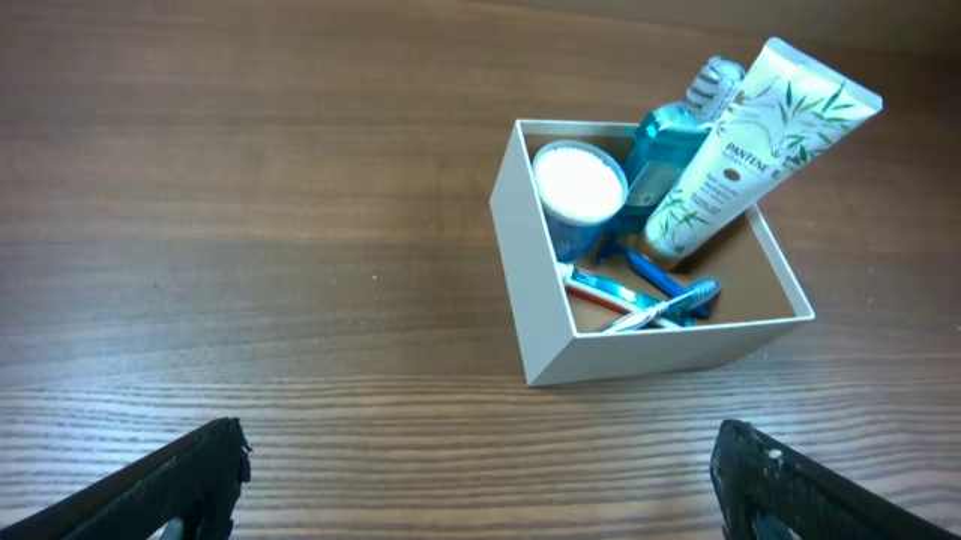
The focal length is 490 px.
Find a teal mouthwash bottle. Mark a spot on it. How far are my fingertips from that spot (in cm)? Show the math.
Where the fingertips would meet: pixel (475, 443), depth ≈ 9.5 cm
Teal mouthwash bottle: pixel (671, 132), depth ≈ 36.9 cm
Forward = object depth - fingertip depth = 36.9 - 9.5 = 27.4 cm
Right of the fingertips ≈ 14.6 cm
Down from the fingertips ≈ -13.9 cm
Distance = √(forward² + right² + down²) = √(27.4² + 14.6² + (-13.9)²) = 34.0 cm
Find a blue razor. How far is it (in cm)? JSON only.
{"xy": [646, 269], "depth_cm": 44.1}
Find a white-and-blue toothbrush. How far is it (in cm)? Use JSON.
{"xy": [706, 287], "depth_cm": 41.6}
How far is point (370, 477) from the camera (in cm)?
32.8
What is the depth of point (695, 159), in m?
0.375
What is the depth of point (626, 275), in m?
0.451
